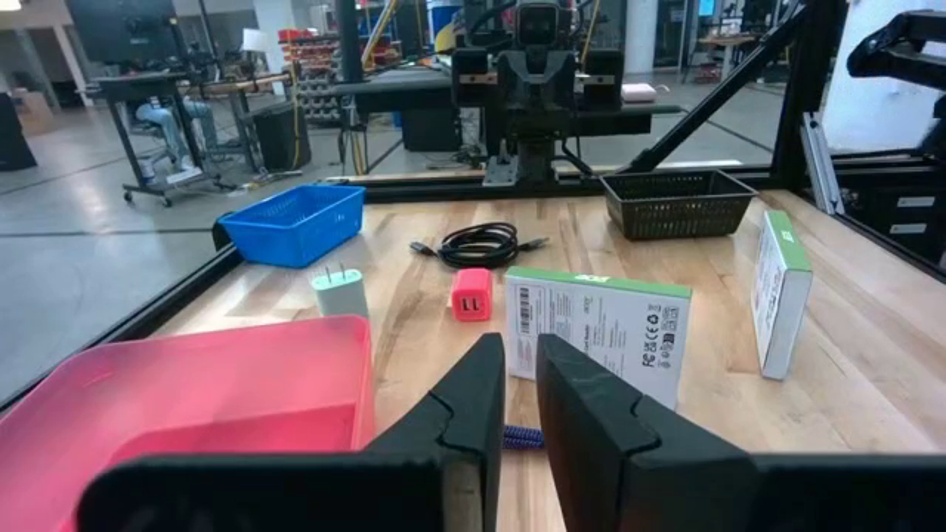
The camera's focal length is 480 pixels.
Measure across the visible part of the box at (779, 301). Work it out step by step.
Real size ≈ 11.3 cm
Edges: (768, 377), (791, 225)
Apparent size = sqrt((791 - 768)^2 + (377 - 225)^2) = 154 px
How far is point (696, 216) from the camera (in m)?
0.548
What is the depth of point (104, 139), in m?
4.417
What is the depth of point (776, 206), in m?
0.627
